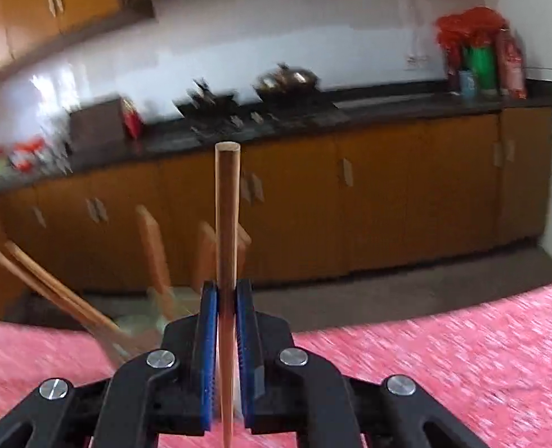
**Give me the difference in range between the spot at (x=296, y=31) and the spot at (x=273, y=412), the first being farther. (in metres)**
It's 1.66 meters farther away.

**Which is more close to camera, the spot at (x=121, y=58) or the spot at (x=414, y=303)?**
The spot at (x=414, y=303) sits closer.

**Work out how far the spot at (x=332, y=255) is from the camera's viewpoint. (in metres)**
Estimated at 1.60 meters.

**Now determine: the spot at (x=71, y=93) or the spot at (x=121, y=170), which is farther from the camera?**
The spot at (x=71, y=93) is farther.

